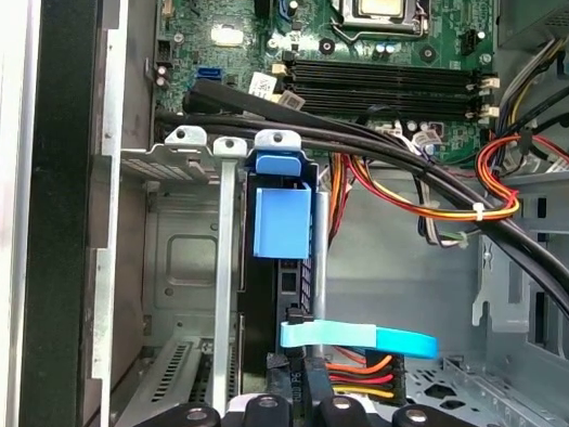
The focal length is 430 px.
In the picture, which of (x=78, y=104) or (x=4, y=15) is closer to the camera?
(x=78, y=104)

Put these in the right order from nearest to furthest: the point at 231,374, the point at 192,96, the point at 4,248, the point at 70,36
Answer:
the point at 70,36, the point at 231,374, the point at 192,96, the point at 4,248

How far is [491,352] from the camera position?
12.32 inches

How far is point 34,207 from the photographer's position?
5.34 inches

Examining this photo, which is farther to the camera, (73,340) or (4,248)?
(4,248)

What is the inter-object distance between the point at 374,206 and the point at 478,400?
0.468 ft

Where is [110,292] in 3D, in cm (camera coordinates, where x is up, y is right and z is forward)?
(-2.7, -6.0, 14.6)

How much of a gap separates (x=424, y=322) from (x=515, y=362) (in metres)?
0.06

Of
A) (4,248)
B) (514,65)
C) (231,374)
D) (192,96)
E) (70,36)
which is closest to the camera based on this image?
(70,36)

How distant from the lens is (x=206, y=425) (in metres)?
0.10

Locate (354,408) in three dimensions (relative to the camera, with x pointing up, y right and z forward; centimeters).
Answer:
(-4.8, 1.7, 10.7)

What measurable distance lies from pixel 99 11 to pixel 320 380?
0.14m

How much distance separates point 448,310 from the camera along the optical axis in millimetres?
330

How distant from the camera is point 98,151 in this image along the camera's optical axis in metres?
0.14

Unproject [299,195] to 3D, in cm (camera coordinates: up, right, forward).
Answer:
(0.7, 0.6, 16.3)

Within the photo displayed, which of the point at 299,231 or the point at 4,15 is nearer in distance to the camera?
the point at 299,231

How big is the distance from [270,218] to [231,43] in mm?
185

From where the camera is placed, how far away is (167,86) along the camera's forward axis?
0.29m

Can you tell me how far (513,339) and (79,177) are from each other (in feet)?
0.94

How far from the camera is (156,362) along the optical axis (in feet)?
0.83

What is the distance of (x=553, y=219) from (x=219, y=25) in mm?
250

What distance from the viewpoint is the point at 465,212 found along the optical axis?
0.744 feet

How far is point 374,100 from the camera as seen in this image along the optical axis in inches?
11.87
